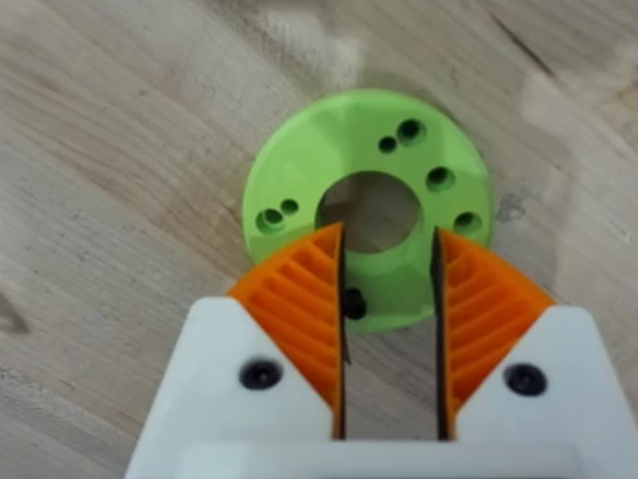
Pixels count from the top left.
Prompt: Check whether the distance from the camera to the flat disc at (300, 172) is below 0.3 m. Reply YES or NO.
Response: YES

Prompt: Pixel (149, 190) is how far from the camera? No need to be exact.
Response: Around 0.22 m

